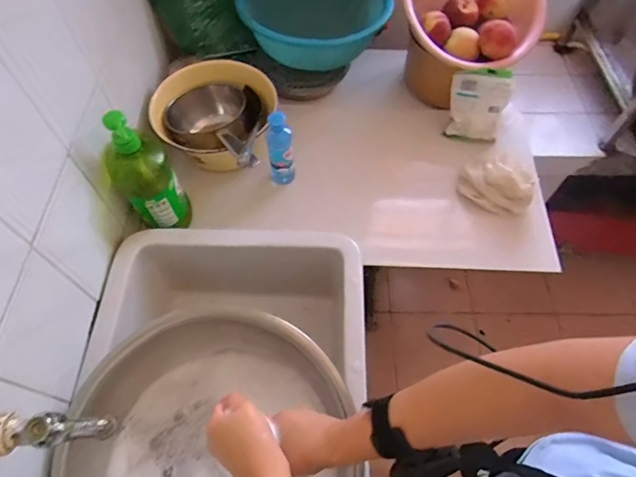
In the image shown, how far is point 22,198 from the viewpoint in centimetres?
49.4

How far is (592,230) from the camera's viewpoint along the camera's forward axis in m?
1.39

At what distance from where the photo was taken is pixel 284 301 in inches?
34.26

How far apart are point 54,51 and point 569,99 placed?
1.10 meters

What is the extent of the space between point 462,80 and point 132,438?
84.0 cm

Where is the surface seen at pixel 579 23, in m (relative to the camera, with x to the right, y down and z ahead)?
(0.682, -0.562, 1.106)

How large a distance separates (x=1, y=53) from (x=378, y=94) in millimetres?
750

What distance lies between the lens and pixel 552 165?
3.306 feet

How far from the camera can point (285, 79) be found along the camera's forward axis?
953mm

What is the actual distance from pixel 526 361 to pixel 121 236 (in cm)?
66.6

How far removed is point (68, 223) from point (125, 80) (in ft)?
0.99

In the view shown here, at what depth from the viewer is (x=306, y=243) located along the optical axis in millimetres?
724

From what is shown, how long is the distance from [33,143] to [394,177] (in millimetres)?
951

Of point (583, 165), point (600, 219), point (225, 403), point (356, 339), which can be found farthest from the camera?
point (600, 219)

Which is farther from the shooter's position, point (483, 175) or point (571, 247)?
point (571, 247)

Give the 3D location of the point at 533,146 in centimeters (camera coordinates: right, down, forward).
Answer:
(57.7, -24.7, 113.6)

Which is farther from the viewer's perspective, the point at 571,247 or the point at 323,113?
the point at 571,247

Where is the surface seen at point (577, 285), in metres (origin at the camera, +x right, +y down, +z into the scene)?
(0.967, 0.175, 1.581)

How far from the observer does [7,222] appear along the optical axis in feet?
1.56

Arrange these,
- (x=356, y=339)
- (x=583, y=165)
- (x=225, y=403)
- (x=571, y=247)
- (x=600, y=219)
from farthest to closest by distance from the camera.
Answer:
(x=571, y=247), (x=600, y=219), (x=583, y=165), (x=356, y=339), (x=225, y=403)

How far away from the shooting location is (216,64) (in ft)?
2.67

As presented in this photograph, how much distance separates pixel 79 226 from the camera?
612mm

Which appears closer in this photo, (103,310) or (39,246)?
(39,246)
